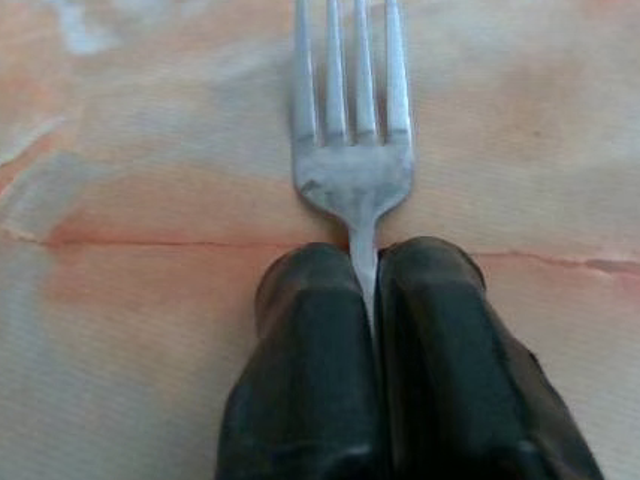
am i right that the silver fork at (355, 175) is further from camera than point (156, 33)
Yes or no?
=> no
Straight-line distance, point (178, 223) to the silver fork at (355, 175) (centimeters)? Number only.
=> 3.7
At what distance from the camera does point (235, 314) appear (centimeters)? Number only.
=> 10.6
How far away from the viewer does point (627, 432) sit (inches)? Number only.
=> 3.7
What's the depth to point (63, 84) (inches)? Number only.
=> 5.7
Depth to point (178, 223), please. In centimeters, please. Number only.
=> 11.8
